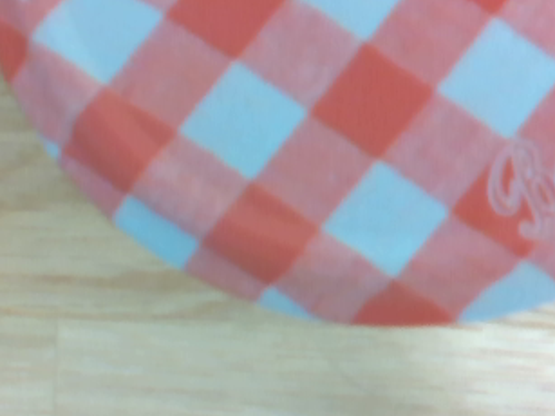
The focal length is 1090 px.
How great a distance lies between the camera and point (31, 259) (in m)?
0.198

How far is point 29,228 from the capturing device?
0.198 metres

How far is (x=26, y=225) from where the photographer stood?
198 millimetres

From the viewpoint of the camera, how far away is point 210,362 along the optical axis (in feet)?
0.649

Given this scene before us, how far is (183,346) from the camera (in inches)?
7.78

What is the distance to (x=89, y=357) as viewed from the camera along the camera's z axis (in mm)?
197

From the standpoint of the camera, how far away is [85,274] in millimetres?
198

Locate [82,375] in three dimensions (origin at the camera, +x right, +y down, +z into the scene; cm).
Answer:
(-3.5, 3.0, 19.6)

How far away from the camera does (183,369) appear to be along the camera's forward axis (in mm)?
197

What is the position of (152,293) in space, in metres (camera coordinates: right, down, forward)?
(-0.023, 0.016, 0.198)

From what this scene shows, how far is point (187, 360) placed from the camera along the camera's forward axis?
197 mm
